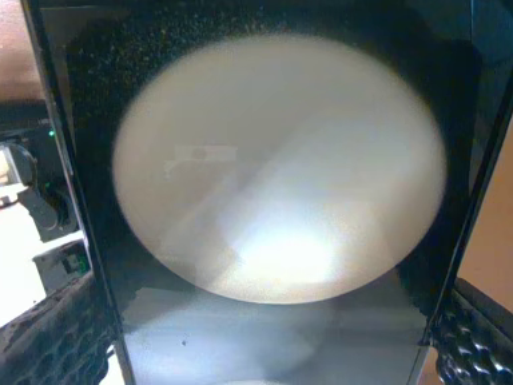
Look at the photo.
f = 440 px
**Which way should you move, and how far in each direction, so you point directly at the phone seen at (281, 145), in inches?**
Right by 0.0 in, up by 1.6 in.

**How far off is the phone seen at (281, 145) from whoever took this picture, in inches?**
2.7 in.

